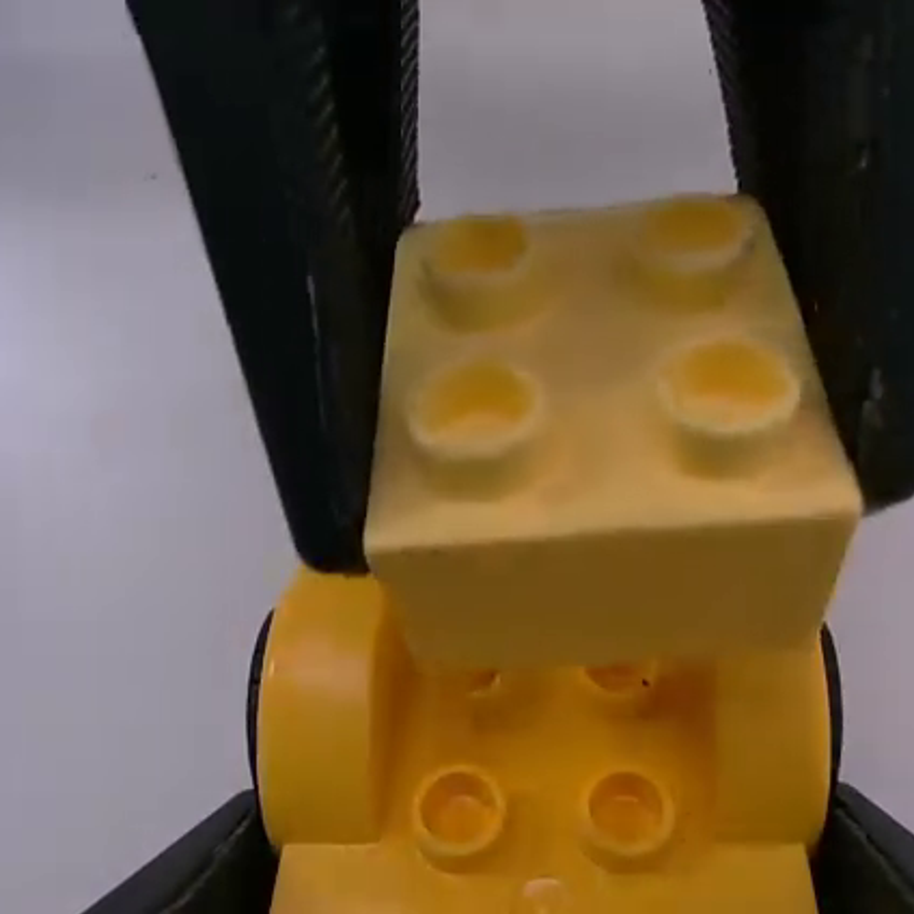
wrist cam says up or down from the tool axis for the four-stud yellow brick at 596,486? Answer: Up
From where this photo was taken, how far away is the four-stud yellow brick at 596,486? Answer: 56 millimeters
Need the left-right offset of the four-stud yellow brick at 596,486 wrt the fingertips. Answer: Right 3 millimeters
